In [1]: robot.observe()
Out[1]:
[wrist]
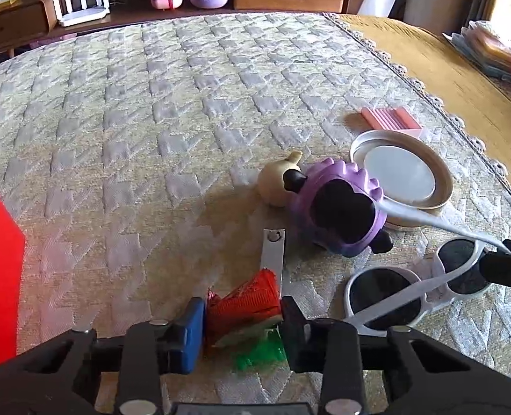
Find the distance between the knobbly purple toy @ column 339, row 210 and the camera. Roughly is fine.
16cm
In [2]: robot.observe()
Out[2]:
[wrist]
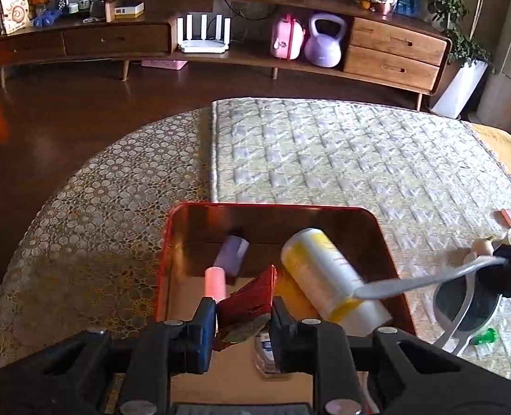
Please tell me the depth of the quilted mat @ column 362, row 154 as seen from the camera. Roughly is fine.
49cm
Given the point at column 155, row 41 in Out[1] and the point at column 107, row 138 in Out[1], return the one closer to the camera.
The point at column 107, row 138 in Out[1]
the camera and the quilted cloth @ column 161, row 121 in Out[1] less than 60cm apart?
Yes
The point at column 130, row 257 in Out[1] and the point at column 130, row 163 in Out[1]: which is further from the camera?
The point at column 130, row 163 in Out[1]
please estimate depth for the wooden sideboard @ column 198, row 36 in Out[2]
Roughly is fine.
164cm
